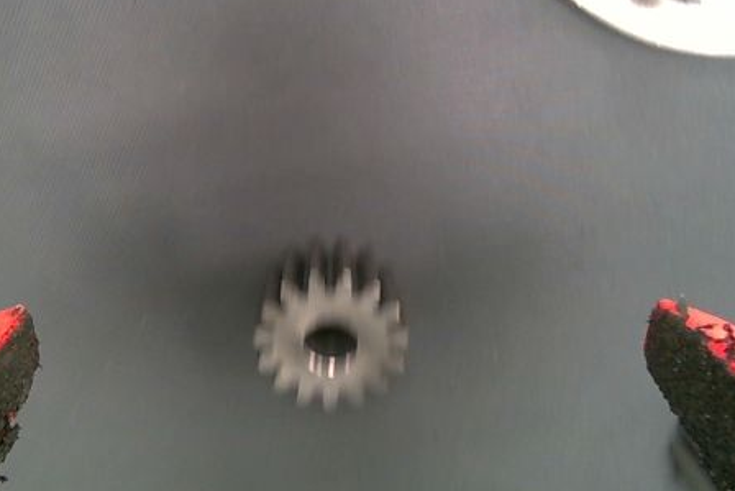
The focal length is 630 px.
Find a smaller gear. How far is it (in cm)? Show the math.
Position in the image: (332, 337)
Endpoints: (311, 401), (359, 258)
Apparent size = √((359 − 311)² + (401 − 258)²) = 151 px
Physical size ≈ 4.5 cm
Distance = focal length × physical size ÷ apparent size = 630 × 4.5 ÷ 151 = 18.8 cm
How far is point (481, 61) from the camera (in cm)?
16.1
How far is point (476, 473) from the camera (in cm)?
20.8
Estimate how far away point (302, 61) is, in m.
0.162
